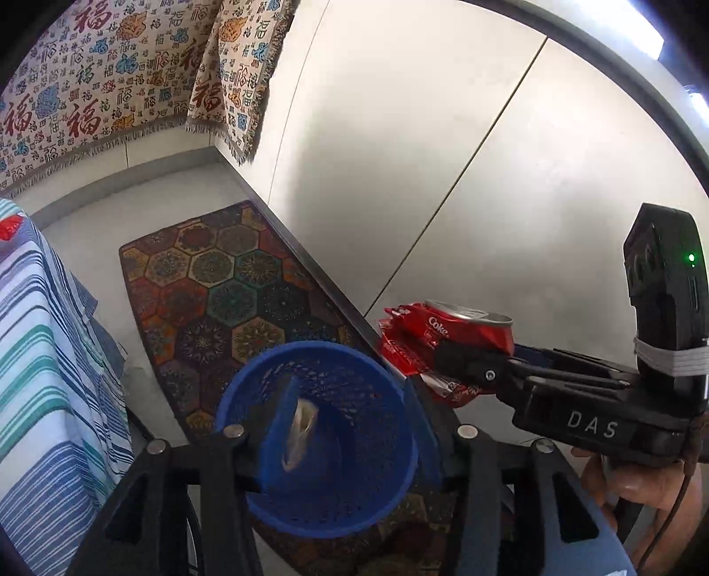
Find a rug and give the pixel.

221,288

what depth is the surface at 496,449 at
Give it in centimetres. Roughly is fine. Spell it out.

Six centimetres.

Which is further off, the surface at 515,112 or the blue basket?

The blue basket.

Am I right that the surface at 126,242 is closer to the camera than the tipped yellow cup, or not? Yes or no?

No tipped yellow cup in view.

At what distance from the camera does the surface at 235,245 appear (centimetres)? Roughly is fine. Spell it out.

Seventy centimetres.

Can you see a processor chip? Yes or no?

No.

